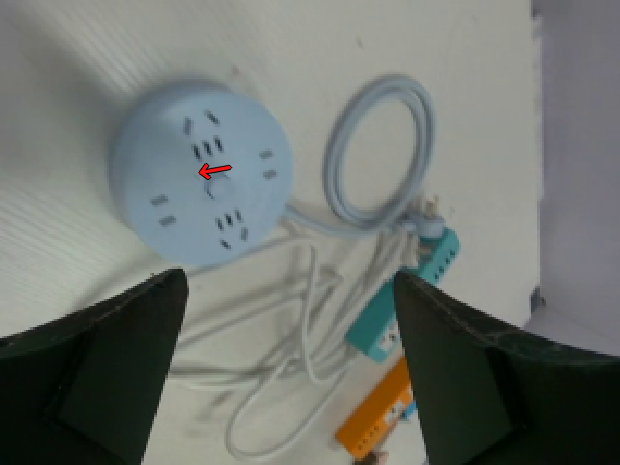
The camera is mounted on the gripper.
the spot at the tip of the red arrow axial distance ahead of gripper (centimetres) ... 7
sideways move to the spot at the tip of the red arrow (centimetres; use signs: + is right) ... -5
